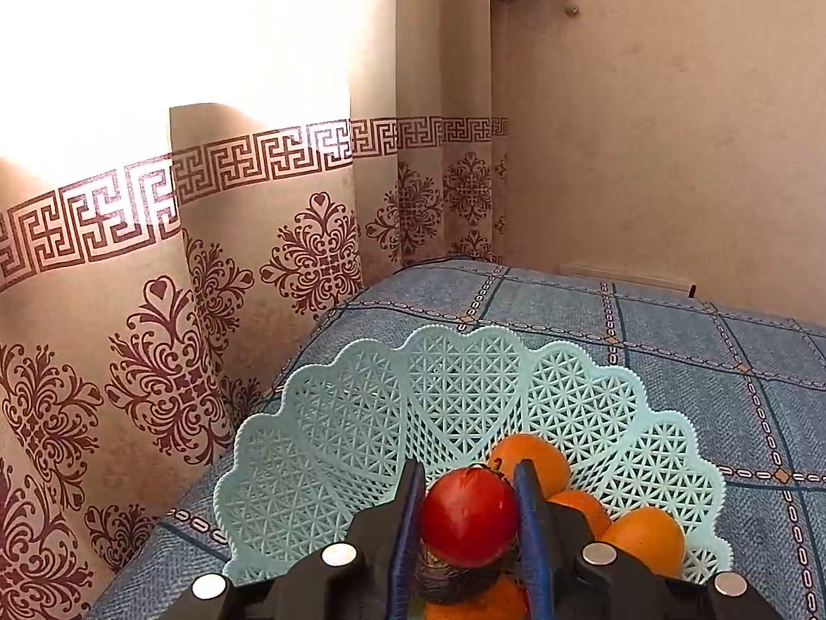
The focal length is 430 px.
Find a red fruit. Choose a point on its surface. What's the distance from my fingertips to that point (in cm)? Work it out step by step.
Where the fingertips would meet: pixel (464, 478), depth ≈ 13.1 cm
Red fruit: pixel (468, 518), depth ≈ 10.3 cm
Ahead = object depth − fingertip depth = 10.3 − 13.1 = -2.8 cm
Right of the fingertips ≈ 0.1 cm
Down from the fingertips ≈ 0.3 cm
Total distance = √(ahead² + right² + down²) = √((-2.8)² + 0.1² + 0.3²) = 2.8 cm
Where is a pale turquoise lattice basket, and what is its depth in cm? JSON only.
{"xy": [436, 401], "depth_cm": 25.5}
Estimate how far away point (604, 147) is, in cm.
102.7
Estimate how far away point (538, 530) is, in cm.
8.9
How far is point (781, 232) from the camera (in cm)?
97.7
